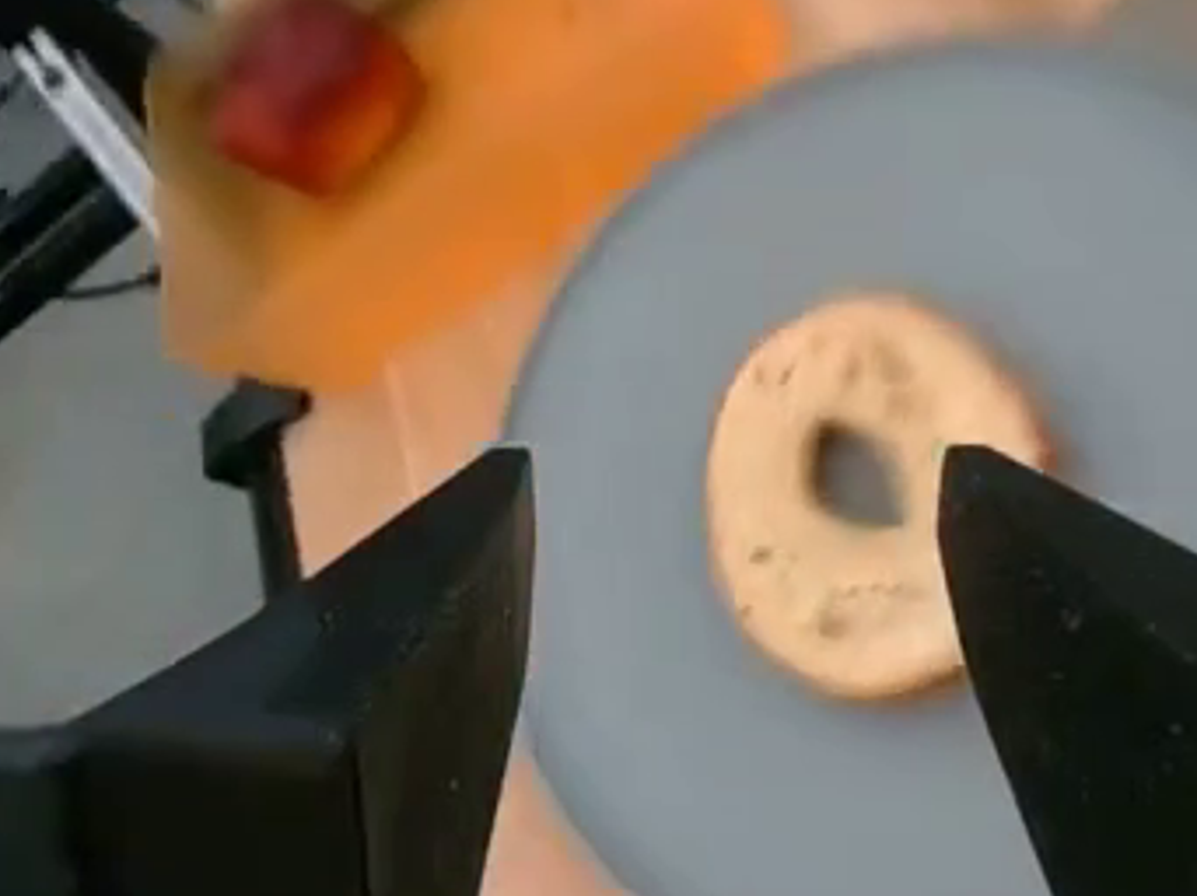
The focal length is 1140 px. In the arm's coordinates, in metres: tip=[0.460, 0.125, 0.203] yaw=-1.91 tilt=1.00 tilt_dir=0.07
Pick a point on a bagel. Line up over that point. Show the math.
Bagel: pixel (859, 491)
Going straight down, the gripper lands at: (1165, 756)
Error right in the image ≈ -0.064 m
Error up in the image ≈ 0.072 m
Image right, in the arm's axes = (cos(yaw), sin(yaw)) = (cos(-1.91), sin(-1.91)) = (-0.333, -0.943)
Image up, in the arm's axes = (-sin(yaw), cos(yaw)) = (0.943, -0.333)
Move = error right × image right + error up × image up = -0.064 × (-0.333, -0.943) + 0.072 × (0.943, -0.333) = (0.089, 0.036) m
Goal = tip + move = (0.460, 0.125) + (0.089, 0.036) = (0.549, 0.161) m
Length of the move = √(0.089² + 0.036²) = 0.096 m
Lined up before moving (within 0.02 m)? 0.096 ≥ 0.02, so no
